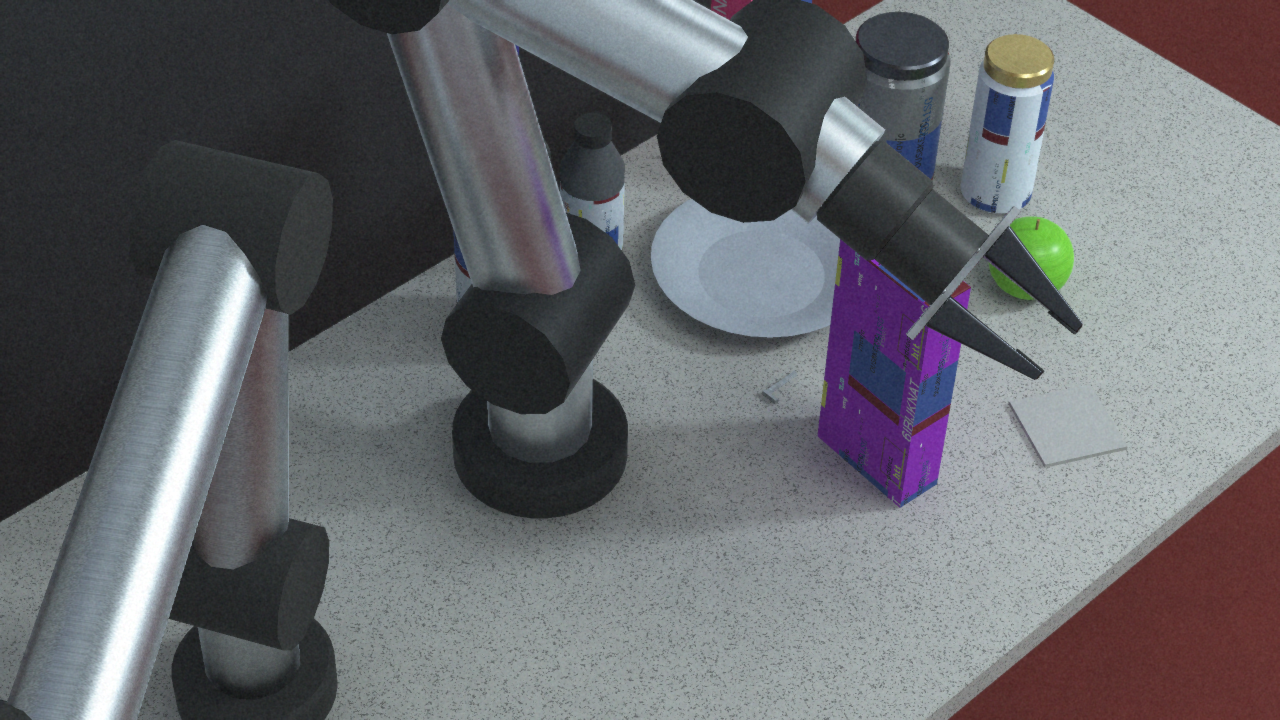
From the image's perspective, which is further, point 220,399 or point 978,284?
point 978,284

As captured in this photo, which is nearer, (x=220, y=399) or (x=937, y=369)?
(x=220, y=399)

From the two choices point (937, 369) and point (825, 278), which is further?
point (825, 278)

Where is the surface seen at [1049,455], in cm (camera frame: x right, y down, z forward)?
(31.8, 7.4, 183.1)

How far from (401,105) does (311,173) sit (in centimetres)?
95.4

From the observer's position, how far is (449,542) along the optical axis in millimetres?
1760

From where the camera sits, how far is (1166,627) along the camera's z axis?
254.6 centimetres

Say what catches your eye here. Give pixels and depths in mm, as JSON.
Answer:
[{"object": "jar", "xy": [1007, 123], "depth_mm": 1954}, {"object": "bottle", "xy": [594, 176], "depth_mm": 1889}]

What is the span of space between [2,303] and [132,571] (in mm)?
925

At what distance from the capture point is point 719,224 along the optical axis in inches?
78.78

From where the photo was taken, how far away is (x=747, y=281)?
1960 millimetres

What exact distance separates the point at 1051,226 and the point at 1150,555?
79.4 centimetres

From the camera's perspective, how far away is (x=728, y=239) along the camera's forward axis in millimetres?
1995

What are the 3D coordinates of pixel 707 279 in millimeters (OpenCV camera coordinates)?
(56, -67, 1960)

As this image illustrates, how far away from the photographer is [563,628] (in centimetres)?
170.6

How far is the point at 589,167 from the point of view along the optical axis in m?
1.887

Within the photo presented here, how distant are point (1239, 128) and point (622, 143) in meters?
0.767

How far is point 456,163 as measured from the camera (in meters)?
1.586
